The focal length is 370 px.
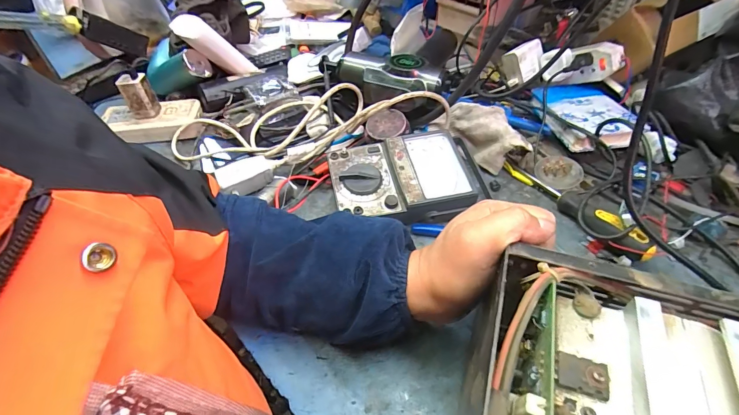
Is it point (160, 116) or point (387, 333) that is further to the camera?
point (160, 116)

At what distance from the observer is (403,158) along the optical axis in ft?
1.488

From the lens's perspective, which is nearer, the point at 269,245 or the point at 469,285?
the point at 469,285

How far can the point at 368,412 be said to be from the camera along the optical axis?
1.011 ft

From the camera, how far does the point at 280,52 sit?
2.236 feet

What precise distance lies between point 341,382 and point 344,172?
0.755ft

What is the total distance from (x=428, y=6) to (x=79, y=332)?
2.575 feet

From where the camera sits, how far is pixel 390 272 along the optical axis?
0.923 ft

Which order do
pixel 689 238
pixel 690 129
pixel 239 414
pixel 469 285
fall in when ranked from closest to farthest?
pixel 239 414, pixel 469 285, pixel 689 238, pixel 690 129

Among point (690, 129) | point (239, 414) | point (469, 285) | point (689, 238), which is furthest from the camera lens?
point (690, 129)

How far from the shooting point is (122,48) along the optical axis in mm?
667

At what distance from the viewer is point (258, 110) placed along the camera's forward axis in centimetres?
58.6

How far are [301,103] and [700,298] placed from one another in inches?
20.02

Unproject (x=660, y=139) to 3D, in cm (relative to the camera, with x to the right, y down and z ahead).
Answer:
(38.9, -9.0, 49.0)

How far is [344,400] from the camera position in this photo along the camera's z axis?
1.032 ft

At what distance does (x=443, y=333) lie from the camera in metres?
0.354

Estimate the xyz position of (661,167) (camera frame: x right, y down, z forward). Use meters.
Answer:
(0.400, -0.054, 0.502)

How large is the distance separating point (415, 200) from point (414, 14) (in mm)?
426

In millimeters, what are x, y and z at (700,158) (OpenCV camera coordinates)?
(430, -64, 477)

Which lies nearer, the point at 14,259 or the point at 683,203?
the point at 14,259

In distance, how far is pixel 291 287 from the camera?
0.992 feet

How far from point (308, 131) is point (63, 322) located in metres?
0.453

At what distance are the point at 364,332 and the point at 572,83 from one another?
0.528m
